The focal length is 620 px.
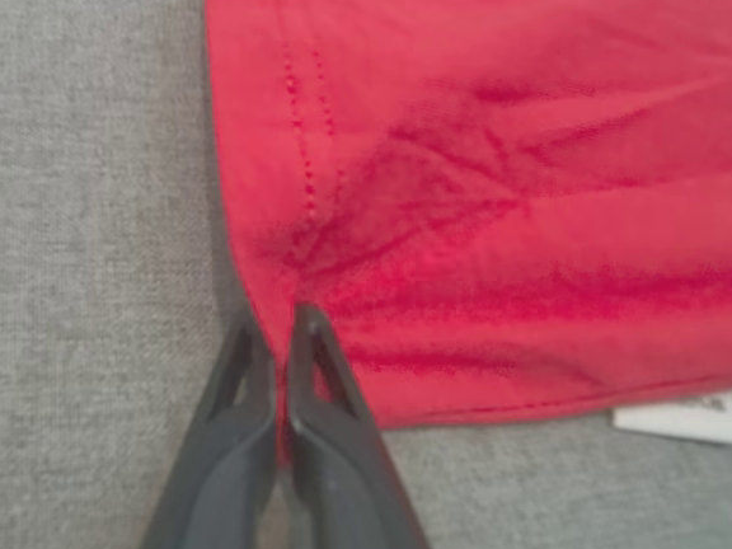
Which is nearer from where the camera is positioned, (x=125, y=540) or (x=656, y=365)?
(x=125, y=540)

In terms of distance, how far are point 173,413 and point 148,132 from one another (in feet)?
0.18

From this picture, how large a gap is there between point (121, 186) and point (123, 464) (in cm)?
4.9

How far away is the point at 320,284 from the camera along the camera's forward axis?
10.3cm

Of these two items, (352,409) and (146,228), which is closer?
(352,409)

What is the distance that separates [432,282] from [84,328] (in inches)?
2.26

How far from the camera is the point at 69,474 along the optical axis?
0.08m

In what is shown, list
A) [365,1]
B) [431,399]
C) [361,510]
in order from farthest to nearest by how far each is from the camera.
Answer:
[365,1]
[431,399]
[361,510]

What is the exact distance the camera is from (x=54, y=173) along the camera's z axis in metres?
0.10

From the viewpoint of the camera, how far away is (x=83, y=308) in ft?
0.31

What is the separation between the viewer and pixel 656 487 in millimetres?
112

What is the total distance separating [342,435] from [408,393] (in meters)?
0.03

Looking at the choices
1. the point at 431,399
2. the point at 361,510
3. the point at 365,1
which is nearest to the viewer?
the point at 361,510

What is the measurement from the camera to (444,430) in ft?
0.35

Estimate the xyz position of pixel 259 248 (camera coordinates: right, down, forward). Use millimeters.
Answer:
(-17, -4, 98)

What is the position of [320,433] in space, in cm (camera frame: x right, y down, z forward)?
(-0.5, 1.9, 7.4)

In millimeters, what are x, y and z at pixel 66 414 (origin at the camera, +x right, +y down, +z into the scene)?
(-43, 21, 86)

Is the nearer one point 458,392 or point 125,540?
point 125,540

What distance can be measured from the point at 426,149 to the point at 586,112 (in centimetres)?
3.6

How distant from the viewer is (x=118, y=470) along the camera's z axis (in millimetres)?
85

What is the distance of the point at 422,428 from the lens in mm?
106

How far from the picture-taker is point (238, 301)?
10.3 centimetres
